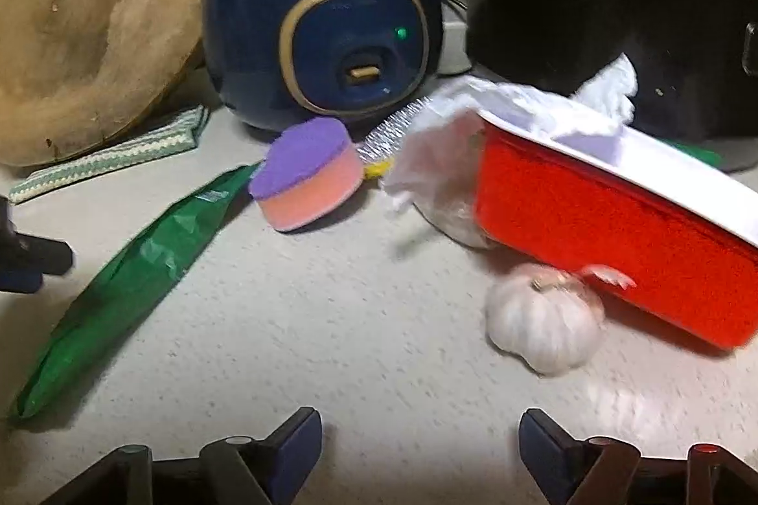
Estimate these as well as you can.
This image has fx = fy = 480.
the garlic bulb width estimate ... 5.1 centimeters
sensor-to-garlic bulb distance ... 18.9 centimeters
